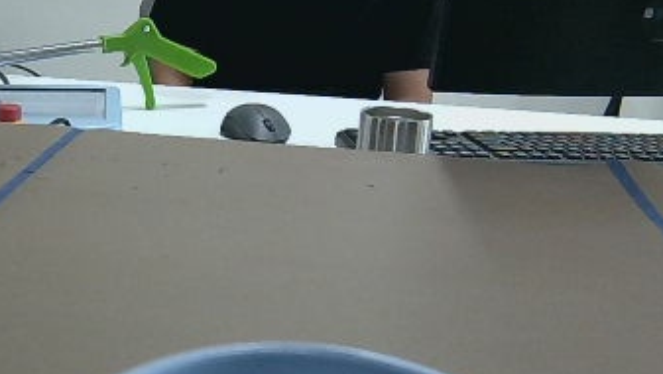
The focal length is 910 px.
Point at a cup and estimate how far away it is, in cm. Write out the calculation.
Location: (386, 126)
Edges: (358, 126), (430, 132)
Apparent size = √((430 - 358)² + (132 - 126)²) = 72 px
Actual size ≈ 5.6 cm
Depth = focal length · actual size / apparent size = 910 · 5.6 / 72 = 70.8 cm
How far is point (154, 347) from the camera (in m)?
0.375
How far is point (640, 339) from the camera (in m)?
0.402
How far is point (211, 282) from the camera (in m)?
0.440
